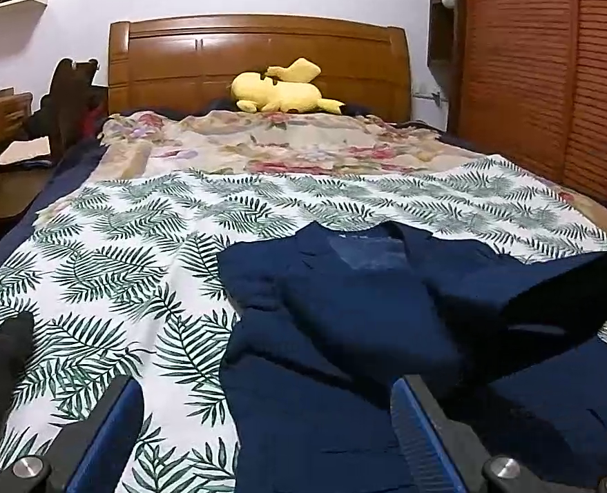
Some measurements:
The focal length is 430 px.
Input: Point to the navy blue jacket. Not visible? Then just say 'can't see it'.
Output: (x=347, y=434)
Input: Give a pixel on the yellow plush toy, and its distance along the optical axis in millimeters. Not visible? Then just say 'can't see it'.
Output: (x=277, y=89), 1679 mm
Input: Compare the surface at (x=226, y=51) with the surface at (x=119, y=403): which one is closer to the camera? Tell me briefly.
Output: The surface at (x=119, y=403) sits closer.
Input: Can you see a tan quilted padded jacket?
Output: Nope
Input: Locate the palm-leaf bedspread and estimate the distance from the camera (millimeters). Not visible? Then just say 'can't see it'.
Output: (x=112, y=283), 505 mm
